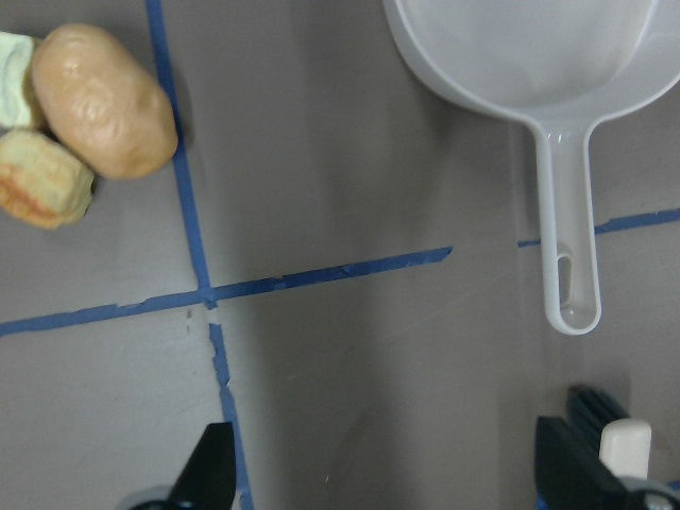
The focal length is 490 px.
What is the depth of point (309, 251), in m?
0.361
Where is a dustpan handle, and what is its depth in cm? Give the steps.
Pixel: (565, 204)
Opposite edges: (562, 125), (572, 333)
Apparent span = √((572 - 562)² + (333 - 125)²) = 208 px
True span ≈ 13.1 cm
Distance = focal length · true span / apparent span = 490 · 13.1 / 208 = 30.9 cm
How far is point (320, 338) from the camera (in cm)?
37.2
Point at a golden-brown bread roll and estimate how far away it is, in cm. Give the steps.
Pixel: (107, 111)
Opposite edges: (62, 141), (141, 67)
Apparent span = √((141 - 62)² + (141 - 67)²) = 108 px
True span ≈ 6.3 cm
Distance = focal length · true span / apparent span = 490 · 6.3 / 108 = 28.6 cm
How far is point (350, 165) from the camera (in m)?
0.355
